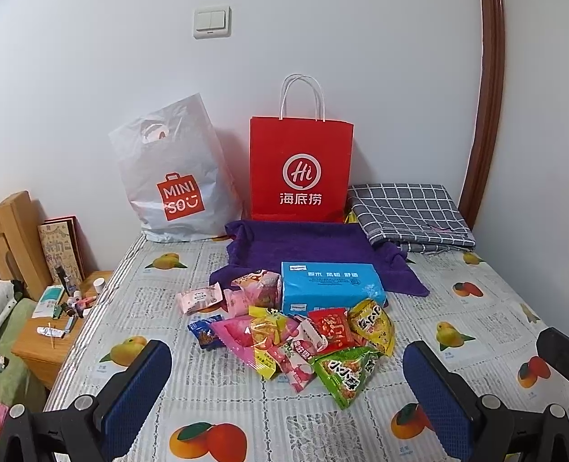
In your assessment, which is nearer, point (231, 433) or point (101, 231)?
point (231, 433)

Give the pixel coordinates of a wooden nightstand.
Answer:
(35, 346)

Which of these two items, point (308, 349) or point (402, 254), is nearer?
point (308, 349)

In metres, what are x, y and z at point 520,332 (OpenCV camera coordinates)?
(0.438, 0.170, 0.349)

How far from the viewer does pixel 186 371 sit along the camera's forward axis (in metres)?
0.300

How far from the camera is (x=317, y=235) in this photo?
643 millimetres

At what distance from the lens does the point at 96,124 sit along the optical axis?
22.91 inches

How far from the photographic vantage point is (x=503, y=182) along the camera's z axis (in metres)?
0.632

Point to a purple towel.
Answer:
[315,248]

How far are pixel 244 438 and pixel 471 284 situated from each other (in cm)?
53.9

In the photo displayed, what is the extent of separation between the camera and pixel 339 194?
63.6 cm

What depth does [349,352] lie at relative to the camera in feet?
0.951

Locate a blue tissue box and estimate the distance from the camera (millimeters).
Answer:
[331, 284], 392 millimeters

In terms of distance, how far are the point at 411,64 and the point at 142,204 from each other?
76.1 cm

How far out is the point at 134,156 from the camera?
503 millimetres

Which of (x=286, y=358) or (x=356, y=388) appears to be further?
(x=286, y=358)

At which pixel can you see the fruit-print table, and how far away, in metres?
(211, 442), 0.215 metres

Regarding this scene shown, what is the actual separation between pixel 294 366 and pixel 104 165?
70.3 cm

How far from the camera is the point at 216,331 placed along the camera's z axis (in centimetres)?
32.6

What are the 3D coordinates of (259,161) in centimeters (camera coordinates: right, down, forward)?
(-5.4, -15.1, 58.6)

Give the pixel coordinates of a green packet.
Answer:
(345,372)

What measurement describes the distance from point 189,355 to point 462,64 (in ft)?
3.181
